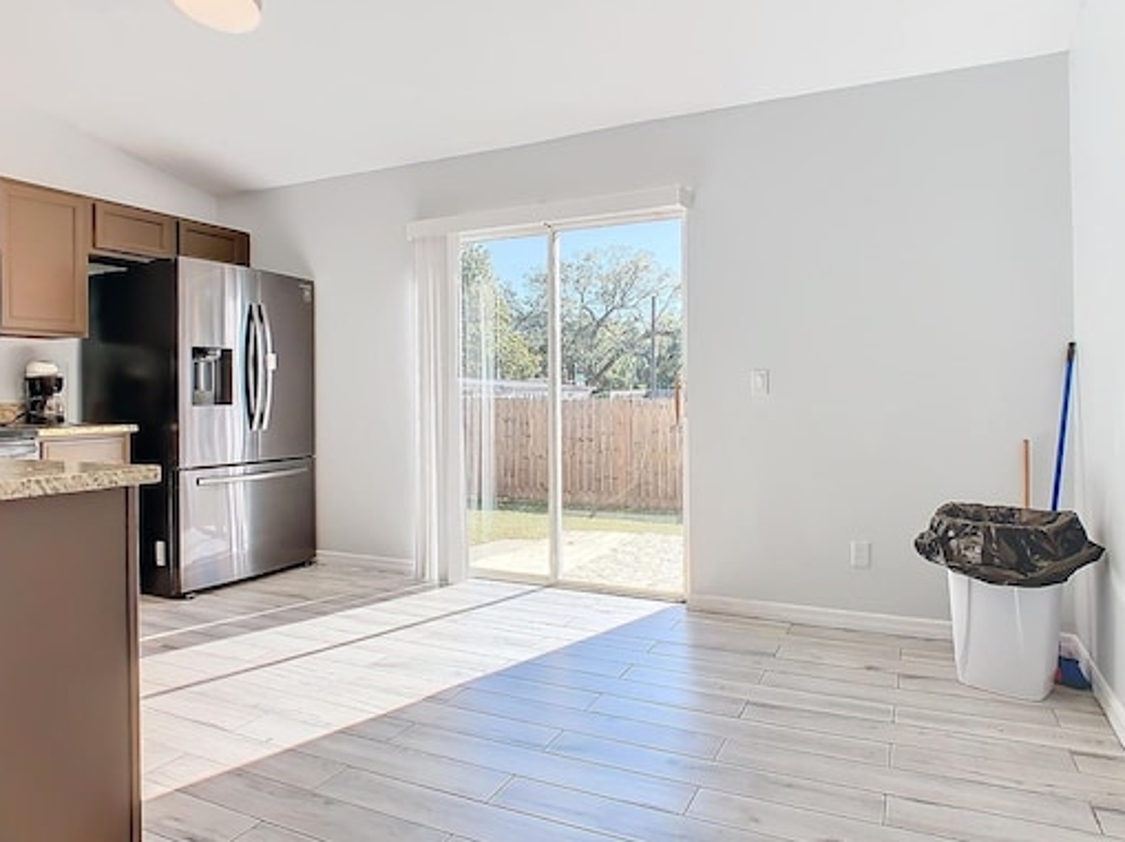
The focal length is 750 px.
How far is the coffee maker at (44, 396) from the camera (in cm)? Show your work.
Edge pixels: (44, 360), (44, 424)
Physical size ≈ 36.1 cm
Size in pixels = 424 - 360 = 64 px
Distance = focal length * physical size / size in pixels = 750 * 36.1 / 64 = 423.0 cm
